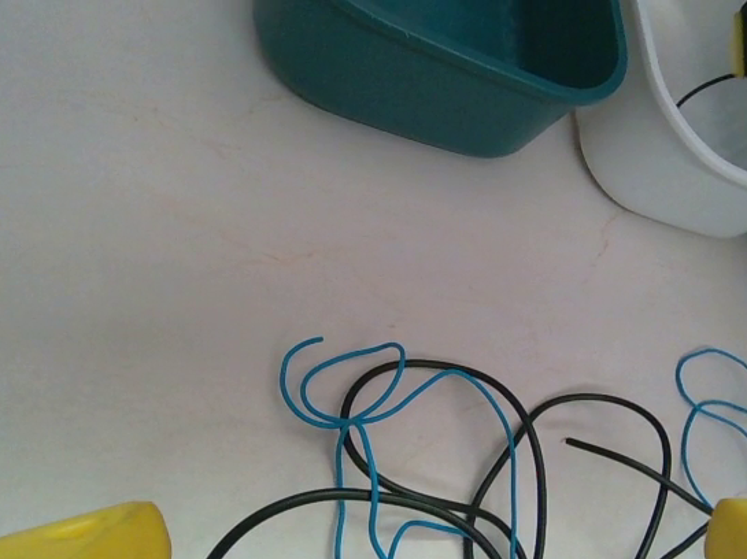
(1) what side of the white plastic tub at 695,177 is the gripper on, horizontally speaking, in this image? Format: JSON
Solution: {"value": "left"}
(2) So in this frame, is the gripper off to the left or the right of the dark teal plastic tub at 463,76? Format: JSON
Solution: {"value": "left"}
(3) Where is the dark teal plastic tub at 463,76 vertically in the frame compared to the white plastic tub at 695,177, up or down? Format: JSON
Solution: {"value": "up"}
